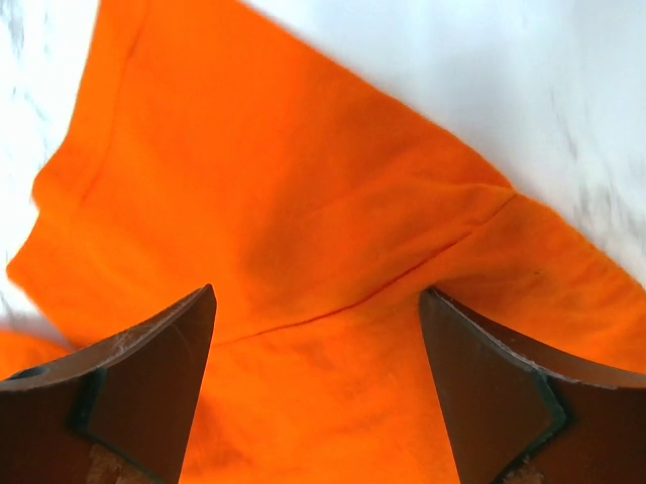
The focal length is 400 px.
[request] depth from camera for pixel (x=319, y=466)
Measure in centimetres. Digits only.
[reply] 17.3
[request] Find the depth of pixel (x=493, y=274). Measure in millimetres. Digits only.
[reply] 137
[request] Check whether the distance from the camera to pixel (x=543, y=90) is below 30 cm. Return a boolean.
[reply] True
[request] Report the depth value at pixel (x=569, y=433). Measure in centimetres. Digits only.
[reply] 6.1
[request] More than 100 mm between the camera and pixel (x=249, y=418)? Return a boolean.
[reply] True
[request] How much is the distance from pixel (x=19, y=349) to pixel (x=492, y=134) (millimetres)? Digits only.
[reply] 250
